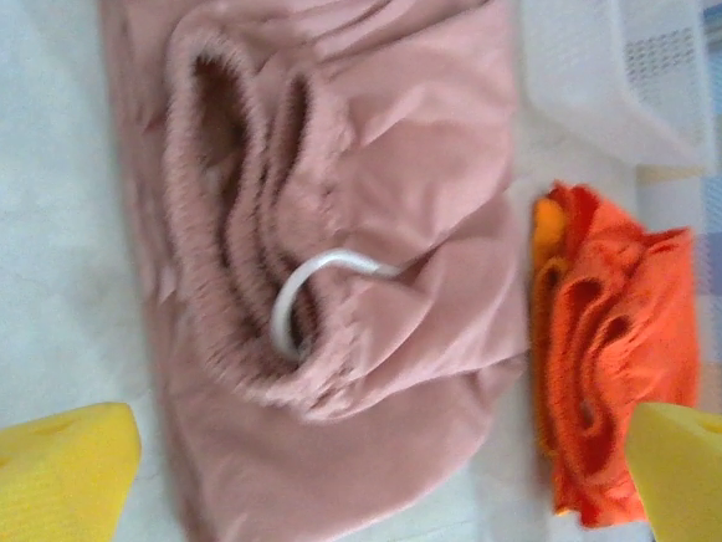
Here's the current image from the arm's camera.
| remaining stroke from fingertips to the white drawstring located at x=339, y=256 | 12.3 cm |
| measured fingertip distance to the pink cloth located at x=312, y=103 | 15.9 cm |
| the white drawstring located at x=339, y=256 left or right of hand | left |
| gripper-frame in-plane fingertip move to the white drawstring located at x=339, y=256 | left: 1.7 cm; down: 2.6 cm |
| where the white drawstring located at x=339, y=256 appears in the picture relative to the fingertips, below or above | above |
